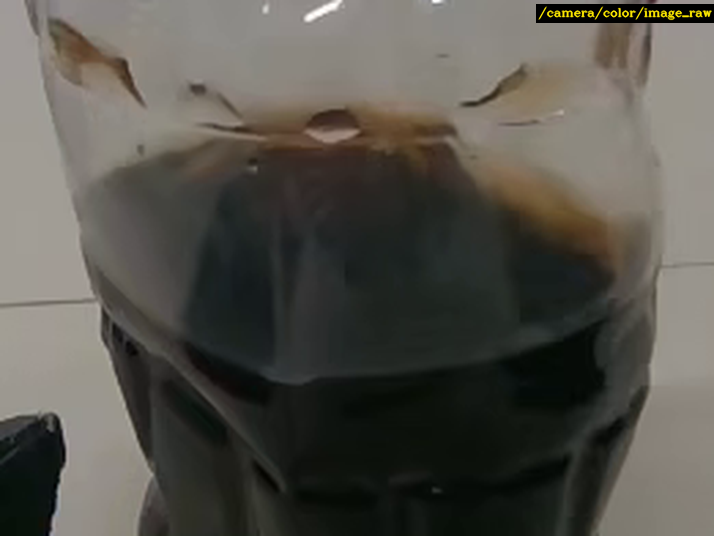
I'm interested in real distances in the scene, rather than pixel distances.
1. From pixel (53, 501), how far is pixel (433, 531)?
0.040 metres.
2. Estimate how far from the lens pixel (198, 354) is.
0.108 metres.
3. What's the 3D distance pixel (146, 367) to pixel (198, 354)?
0.010 metres.
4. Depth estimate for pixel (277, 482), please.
0.111 metres.
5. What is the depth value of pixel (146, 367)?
0.115 metres.
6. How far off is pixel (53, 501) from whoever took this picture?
0.097 metres.
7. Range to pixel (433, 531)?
0.113 metres.
